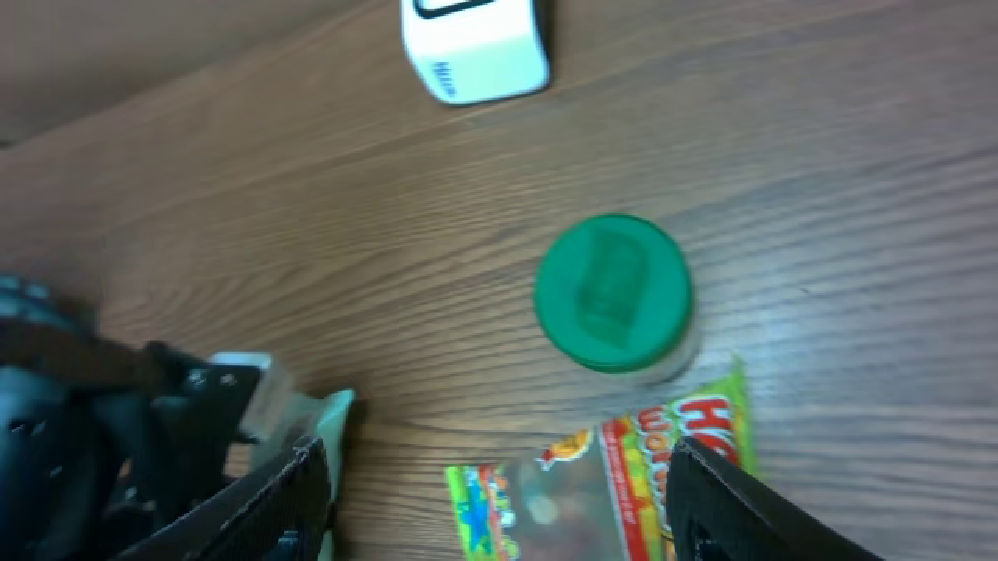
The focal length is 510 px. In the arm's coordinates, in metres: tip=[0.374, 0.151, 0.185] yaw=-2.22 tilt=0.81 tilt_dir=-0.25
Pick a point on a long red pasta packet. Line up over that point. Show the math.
Long red pasta packet: at (559, 505)
Going straight down, the gripper lands at: (623, 447)
Error right in the picture ~ -0.031 m
Error up in the picture ~ -0.026 m
Picture right, in the arm's axes = (cos(yaw), sin(yaw)) = (cos(-2.22), sin(-2.22)) = (-0.605, -0.797)
Picture up, in the arm's axes = (-sin(yaw), cos(yaw)) = (0.797, -0.605)
Move = error right * picture right + error up * picture up = -0.031 * (-0.605, -0.797) + (-0.026) * (0.797, -0.605) = (-0.002, 0.040) m
Target = tip + move = (0.374, 0.151) + (-0.002, 0.040) = (0.372, 0.191) m
Length of the move = sqrt((-0.002)**2 + 0.040**2) = 0.040 m
Lined up before moving (within 0.02 m)? 0.040 >= 0.02, so no
